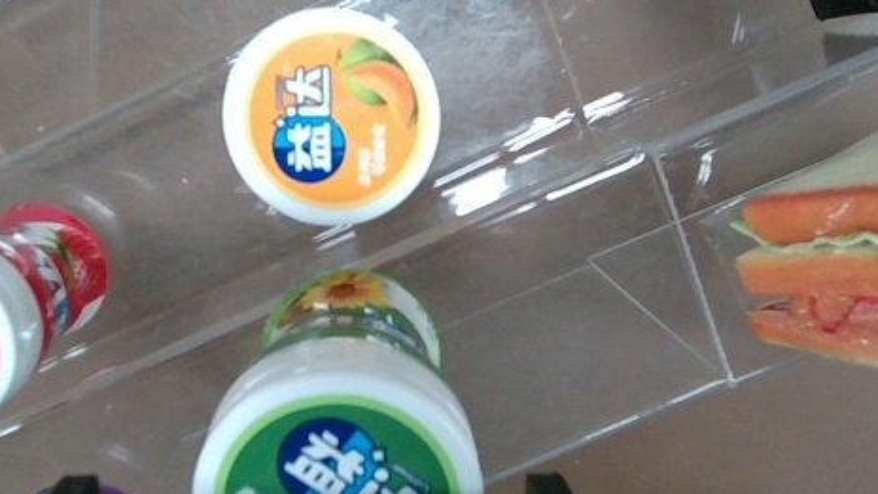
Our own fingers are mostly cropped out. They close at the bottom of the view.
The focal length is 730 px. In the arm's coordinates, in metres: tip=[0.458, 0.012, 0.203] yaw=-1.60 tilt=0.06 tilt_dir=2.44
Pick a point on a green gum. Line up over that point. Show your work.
Green gum: at (337, 485)
Going straight down, the gripper lands at: (320, 482)
Offset right in the picture ≈ 0.006 m
Offset up in the picture ≈ 0.009 m
Picture right, in the arm's axes = (cos(yaw), sin(yaw)) = (cos(-1.60), sin(-1.60)) = (-0.029, -1.000)
Picture up, in the arm's axes = (-sin(yaw), cos(yaw)) = (1.000, -0.029)
Move = offset right × picture right + offset up × picture up = 0.006 × (-0.029, -1.000) + 0.009 × (1.000, -0.029) = (0.009, -0.006) m
New position = tip + move = (0.458, 0.012) + (0.009, -0.006) = (0.467, 0.006) m
Distance to move = √(0.009² + (-0.006)²) = 0.011 m
Lined up already (within 0.02 m)? 0.011 < 0.02, so yes
